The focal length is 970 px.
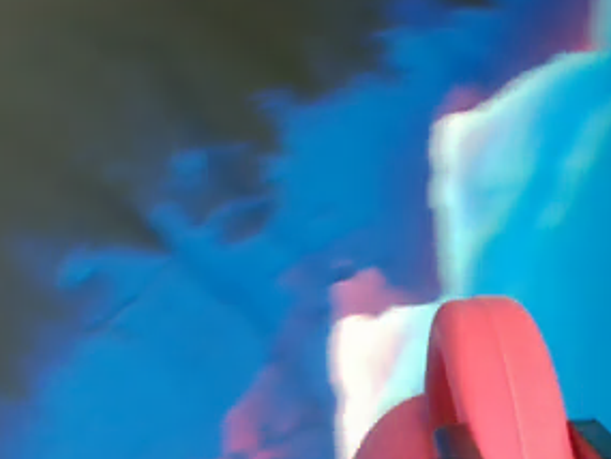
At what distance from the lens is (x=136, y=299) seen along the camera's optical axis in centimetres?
54.0

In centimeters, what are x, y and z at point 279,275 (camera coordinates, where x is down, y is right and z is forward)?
(2.7, -1.5, 56.0)

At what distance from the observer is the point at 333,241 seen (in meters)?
0.573

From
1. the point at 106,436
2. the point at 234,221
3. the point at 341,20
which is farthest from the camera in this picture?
the point at 341,20

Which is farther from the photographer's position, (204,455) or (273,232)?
(273,232)

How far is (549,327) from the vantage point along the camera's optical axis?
58.8cm

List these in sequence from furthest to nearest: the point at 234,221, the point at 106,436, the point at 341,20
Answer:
the point at 341,20, the point at 234,221, the point at 106,436

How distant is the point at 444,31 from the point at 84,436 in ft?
1.098

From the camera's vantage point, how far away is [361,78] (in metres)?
0.606

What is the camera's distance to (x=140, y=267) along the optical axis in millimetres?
545

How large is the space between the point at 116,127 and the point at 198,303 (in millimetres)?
112

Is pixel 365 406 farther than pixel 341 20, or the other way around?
pixel 341 20

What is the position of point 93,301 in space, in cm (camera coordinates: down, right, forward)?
(3.9, -11.5, 53.5)

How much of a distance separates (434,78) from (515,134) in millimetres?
64

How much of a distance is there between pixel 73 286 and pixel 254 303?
0.099 m

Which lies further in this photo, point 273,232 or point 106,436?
point 273,232

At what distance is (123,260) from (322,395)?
134 millimetres

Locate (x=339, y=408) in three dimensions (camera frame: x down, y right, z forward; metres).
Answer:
(0.101, 0.019, 0.547)

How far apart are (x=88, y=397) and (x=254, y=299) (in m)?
0.103

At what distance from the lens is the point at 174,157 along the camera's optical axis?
1.857 feet

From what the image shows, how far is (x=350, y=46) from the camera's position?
0.611 metres

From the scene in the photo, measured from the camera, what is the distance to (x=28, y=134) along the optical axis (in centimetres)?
55.2

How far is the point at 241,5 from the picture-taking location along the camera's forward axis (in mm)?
602
